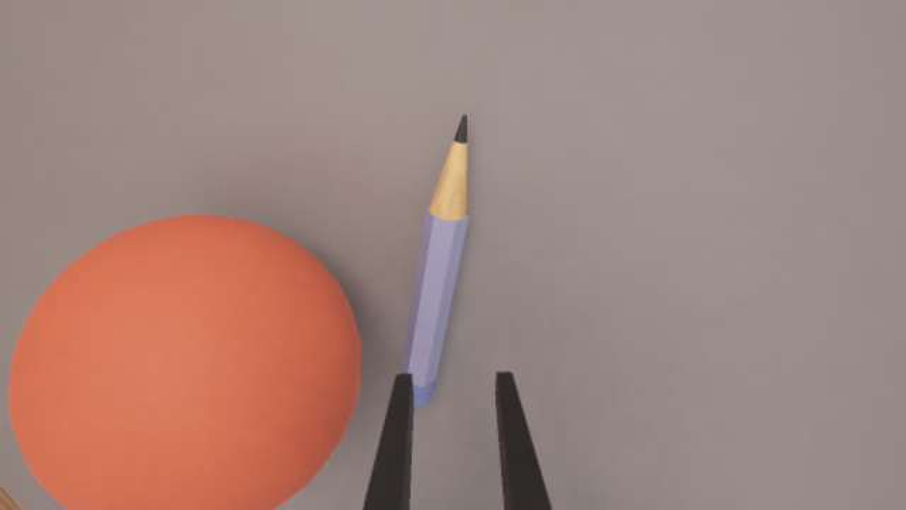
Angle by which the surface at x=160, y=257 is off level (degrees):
77
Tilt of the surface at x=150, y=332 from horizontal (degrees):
50
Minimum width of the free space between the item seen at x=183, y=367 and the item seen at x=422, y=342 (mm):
15
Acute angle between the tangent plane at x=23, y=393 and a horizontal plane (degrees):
37
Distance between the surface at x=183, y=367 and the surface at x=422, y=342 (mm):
65
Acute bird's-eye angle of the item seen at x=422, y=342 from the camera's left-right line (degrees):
80
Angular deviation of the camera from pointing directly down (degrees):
29
